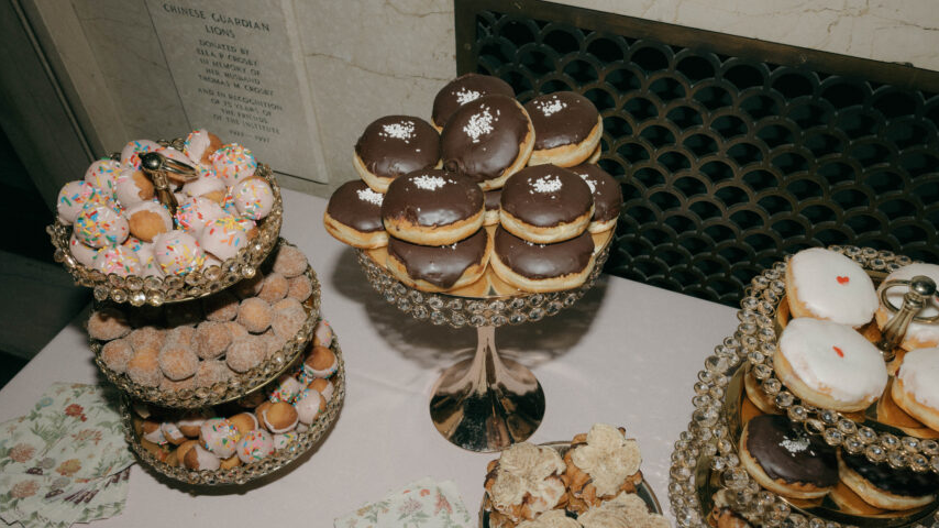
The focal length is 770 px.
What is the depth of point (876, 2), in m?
0.695
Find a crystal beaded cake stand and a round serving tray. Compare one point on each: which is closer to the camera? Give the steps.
Crystal beaded cake stand: at (484, 377), depth ≈ 82.4 cm
Round serving tray: at (870, 429), depth ≈ 51.9 cm
Depths: 51.9 < 82.4
Closer to the camera: round serving tray
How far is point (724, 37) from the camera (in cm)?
76.6
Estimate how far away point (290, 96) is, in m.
1.044
